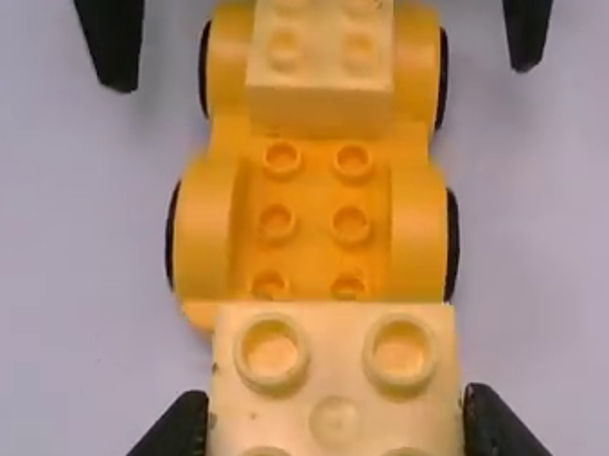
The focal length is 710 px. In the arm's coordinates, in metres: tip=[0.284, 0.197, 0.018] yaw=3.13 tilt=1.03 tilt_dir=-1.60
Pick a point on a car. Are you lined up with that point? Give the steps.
Car: at (317, 209)
Spot straight below the gripper: (334, 428)
Offset right in the image ≈ -0.003 m
Offset up in the image ≈ 0.054 m
Image right, in the arm's axes = (cos(yaw), sin(yaw)) = (cos(3.13), sin(3.13)) = (-1.000, 0.012)
Image up, in the arm's axes = (-sin(yaw), cos(yaw)) = (-0.012, -1.000)
Move = offset right * image right + offset up * image up = -0.003 * (-1.000, 0.012) + 0.054 * (-0.012, -1.000) = (0.002, -0.054) m
Goal = tip + move = (0.284, 0.197) + (0.002, -0.054) = (0.286, 0.143) m
Length of the move = sqrt(0.002^2 + (-0.054)^2) = 0.054 m
Lined up (within 0.02 m)? 0.054 >= 0.02, so no
